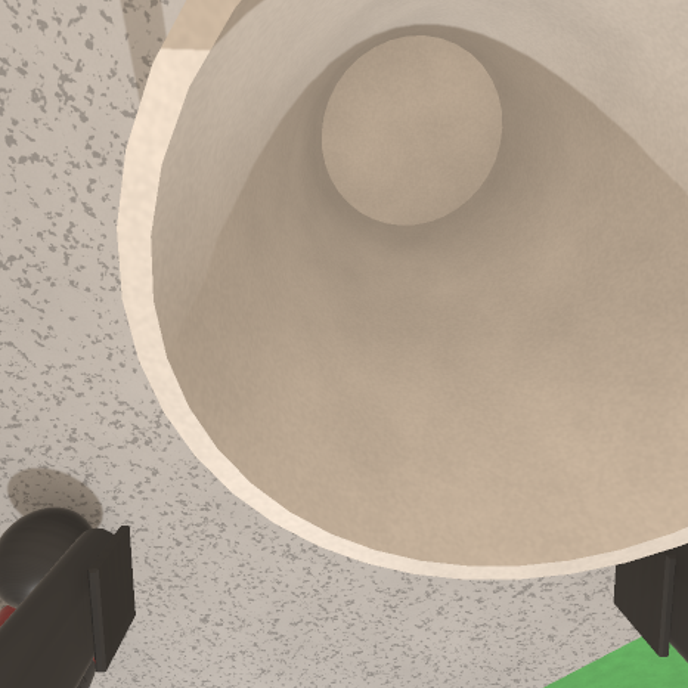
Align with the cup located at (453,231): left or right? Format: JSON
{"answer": "right"}
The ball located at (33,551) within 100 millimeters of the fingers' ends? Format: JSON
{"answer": false}
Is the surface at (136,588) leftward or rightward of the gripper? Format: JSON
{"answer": "left"}
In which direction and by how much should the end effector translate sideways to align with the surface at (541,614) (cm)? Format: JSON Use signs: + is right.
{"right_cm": 10}
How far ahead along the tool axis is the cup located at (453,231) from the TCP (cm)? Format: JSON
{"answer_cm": 5}
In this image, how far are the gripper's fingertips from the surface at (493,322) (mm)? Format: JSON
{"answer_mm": 56}
